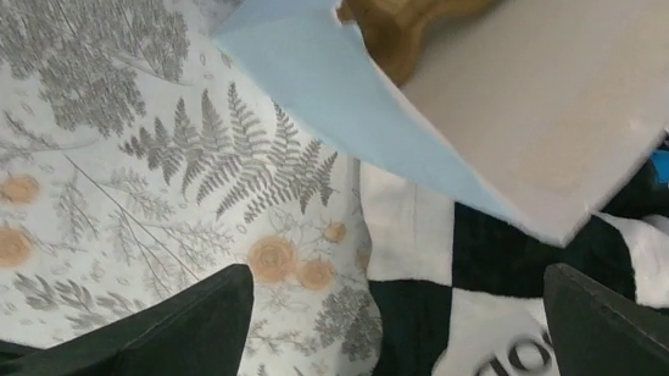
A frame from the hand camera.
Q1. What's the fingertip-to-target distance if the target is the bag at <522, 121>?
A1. 148 mm

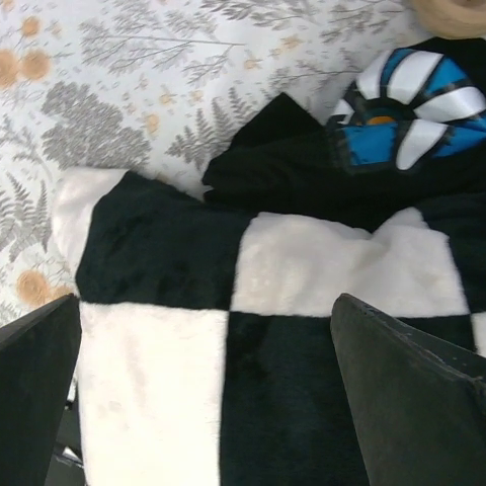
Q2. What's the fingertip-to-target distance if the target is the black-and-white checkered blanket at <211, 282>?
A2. 155 mm

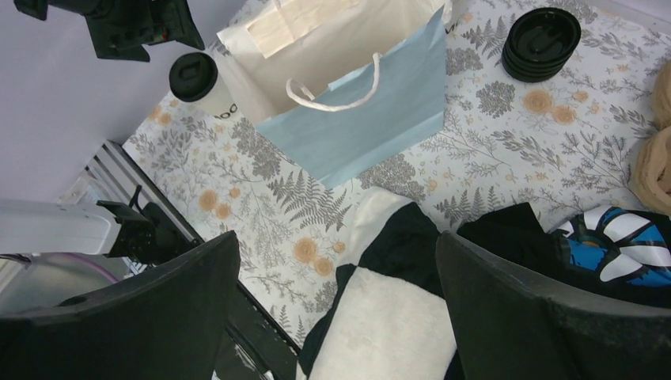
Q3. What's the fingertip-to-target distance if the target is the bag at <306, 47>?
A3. 329 mm

